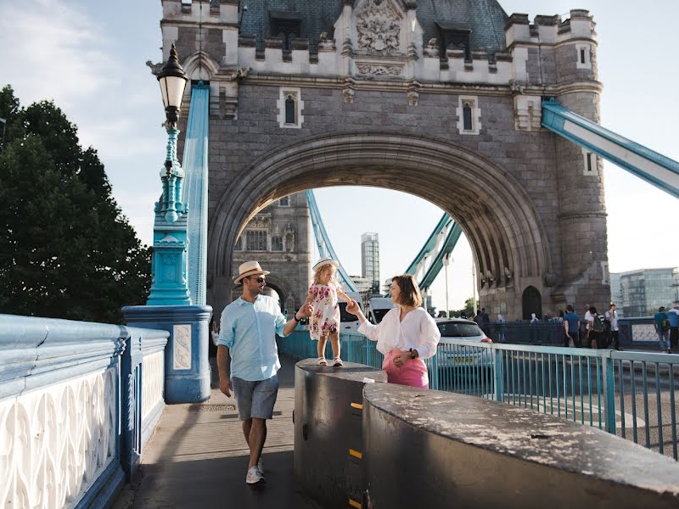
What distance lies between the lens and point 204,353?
7995mm

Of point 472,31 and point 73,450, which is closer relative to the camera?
point 73,450

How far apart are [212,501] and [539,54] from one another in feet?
61.9

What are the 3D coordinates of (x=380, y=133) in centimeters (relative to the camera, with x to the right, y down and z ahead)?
(120, -352, 1897)

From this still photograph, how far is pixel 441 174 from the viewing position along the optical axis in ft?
64.4

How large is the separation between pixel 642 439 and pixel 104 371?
4611mm

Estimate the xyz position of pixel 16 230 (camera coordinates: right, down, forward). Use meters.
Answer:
(-8.66, -0.65, 17.58)

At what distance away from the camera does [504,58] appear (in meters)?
19.7

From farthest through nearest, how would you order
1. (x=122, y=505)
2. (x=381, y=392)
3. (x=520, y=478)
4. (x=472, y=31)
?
(x=472, y=31) → (x=122, y=505) → (x=381, y=392) → (x=520, y=478)

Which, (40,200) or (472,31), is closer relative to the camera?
(40,200)

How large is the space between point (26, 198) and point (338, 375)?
54.3 ft

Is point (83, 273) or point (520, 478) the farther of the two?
point (83, 273)

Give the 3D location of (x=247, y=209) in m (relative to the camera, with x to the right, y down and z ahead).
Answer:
(-2.56, -1.24, 18.17)

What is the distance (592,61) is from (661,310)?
8.61m

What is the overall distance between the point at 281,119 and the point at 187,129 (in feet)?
9.01

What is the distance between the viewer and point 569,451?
4.82 feet

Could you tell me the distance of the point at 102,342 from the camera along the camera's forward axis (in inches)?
122

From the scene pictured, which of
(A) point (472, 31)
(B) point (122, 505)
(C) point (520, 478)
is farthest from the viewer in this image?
(A) point (472, 31)

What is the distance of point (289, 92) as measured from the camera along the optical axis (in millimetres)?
18830

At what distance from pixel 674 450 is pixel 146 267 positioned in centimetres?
1754

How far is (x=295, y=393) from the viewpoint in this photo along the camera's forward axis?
428cm

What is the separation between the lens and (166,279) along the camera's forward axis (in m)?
8.27

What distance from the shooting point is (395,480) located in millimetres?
2010
